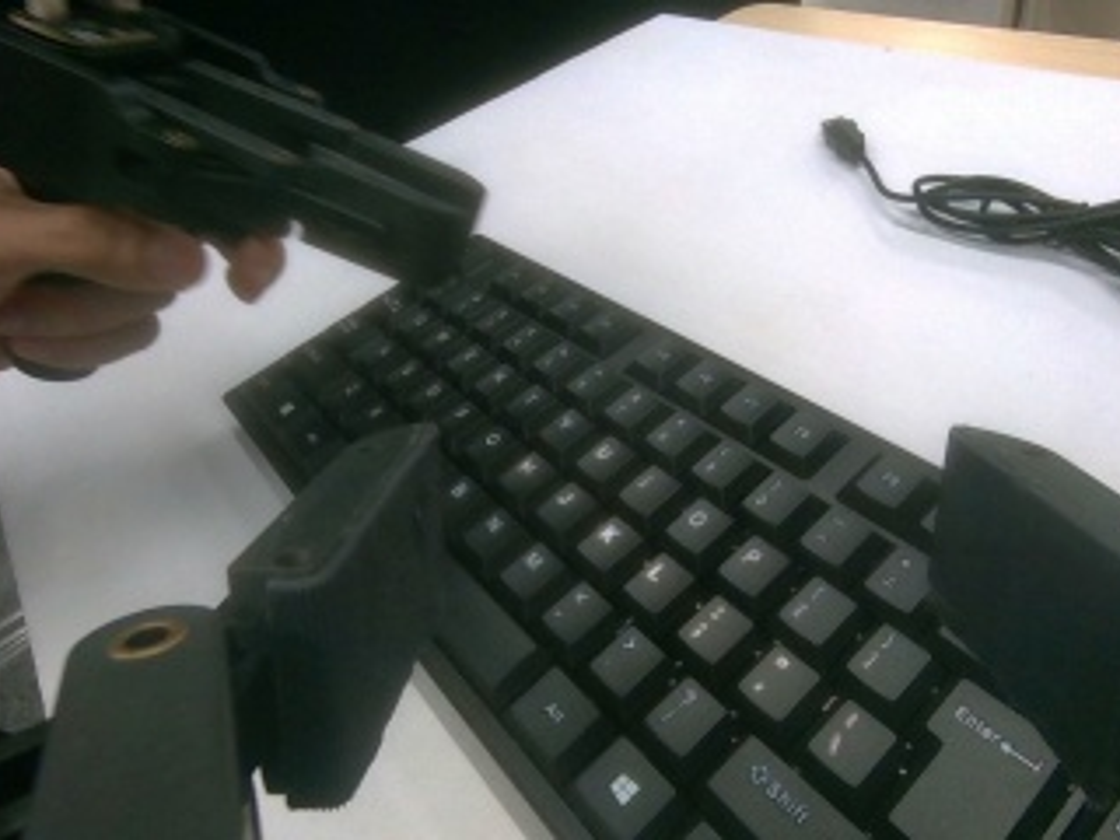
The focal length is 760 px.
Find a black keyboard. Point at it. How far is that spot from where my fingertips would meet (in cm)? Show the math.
Where the fingertips would meet: pixel (678, 464), depth ≈ 11.2 cm
Black keyboard: pixel (705, 673), depth ≈ 17.1 cm
Ahead = object depth - fingertip depth = 17.1 - 11.2 = 5.9 cm
Right of the fingertips ≈ 1.1 cm
Down from the fingertips ≈ 5.1 cm
Distance = √(ahead² + right² + down²) = √(5.9² + 1.1² + 5.1²) = 7.9 cm
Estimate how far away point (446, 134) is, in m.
0.48
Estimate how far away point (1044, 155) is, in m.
0.33
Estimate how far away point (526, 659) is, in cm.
18.2
